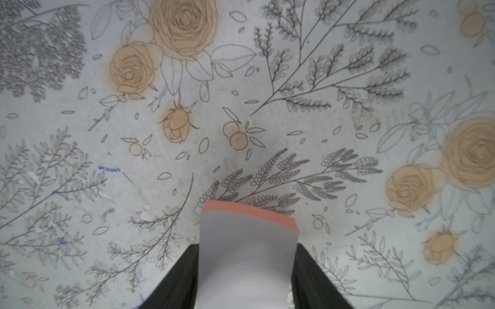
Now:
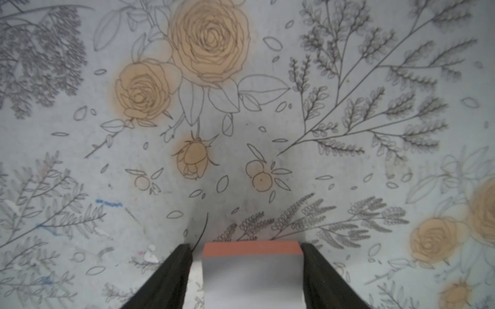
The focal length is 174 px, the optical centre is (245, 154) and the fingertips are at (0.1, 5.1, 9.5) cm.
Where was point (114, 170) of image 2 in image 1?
[111, 140]
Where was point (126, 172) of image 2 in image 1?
[121, 141]
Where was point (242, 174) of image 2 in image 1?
[220, 135]
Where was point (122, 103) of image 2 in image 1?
[115, 81]
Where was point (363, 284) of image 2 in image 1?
[343, 235]
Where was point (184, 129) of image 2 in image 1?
[167, 98]
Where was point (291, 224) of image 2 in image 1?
[268, 179]
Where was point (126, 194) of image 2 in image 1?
[122, 160]
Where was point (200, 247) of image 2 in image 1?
[188, 204]
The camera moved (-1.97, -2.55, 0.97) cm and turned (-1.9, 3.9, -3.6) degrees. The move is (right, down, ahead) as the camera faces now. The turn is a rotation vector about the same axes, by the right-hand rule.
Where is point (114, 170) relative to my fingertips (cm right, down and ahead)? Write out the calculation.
Same point in image 1: (111, 140)
Lens distortion: small
Without the rotation = (111, 140) rotated by (1.9, -3.9, 3.6) degrees = (92, 124)
Disparity in y = 124 - 170 = -46 px
Pixels from centre = 124 - 154 = -30 px
Depth = (focal length × move down - pixels from centre × move ahead) / disparity = (174 × (-2.55) - (-30) × 0.97) / (-46) = (-443.7 - (-29.1)) / (-46) = -414.6 / (-46) = 9.0 cm
Right of the camera = (x - centre x) × depth / focal length = (114 - 245) × 9.0 / 174 = -6.8 cm
Down from the camera = (y - centre y) × depth / focal length = (170 - 154) × 9.0 / 174 = 0.8 cm
Offset = (right, down, depth) - fingertips = (-6.8, 0.8, 9.0) - (0.1, 5.1, 9.5) = (-6.9, -4.3, -0.5) cm
Is that point where the fingertips would close? no
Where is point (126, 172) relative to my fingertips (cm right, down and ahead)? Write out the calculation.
Same point in image 1: (121, 141)
Lens distortion: small
Without the rotation = (121, 141) rotated by (1.9, -3.9, 3.6) degrees = (103, 126)
Disparity in y = 126 - 172 = -46 px
Pixels from centre = 126 - 154 = -28 px
Depth = (focal length × move down - pixels from centre × move ahead) / disparity = (174 × (-2.55) - (-28) × 0.97) / (-46) = (-443.7 - (-27.16)) / (-46) = -416.54 / (-46) = 9.1 cm
Right of the camera = (x - centre x) × depth / focal length = (126 - 245) × 9.1 / 174 = -6.2 cm
Down from the camera = (y - centre y) × depth / focal length = (172 - 154) × 9.1 / 174 = 0.9 cm
Offset = (right, down, depth) - fingertips = (-6.2, 0.9, 9.1) - (0.1, 5.1, 9.5) = (-6.3, -4.2, -0.4) cm
Is that point where the fingertips would close? no
